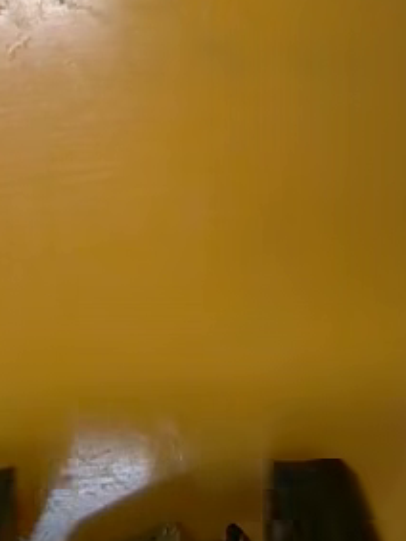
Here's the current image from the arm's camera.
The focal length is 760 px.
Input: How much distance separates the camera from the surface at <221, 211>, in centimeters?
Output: 9.5 centimeters
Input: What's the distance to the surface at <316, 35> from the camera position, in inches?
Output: 3.4 inches
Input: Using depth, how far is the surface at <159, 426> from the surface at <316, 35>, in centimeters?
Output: 5.6 centimeters
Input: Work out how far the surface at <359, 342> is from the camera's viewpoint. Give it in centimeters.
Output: 10.3 centimeters
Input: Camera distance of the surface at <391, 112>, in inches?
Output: 3.6 inches
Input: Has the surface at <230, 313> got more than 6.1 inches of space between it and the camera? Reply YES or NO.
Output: NO
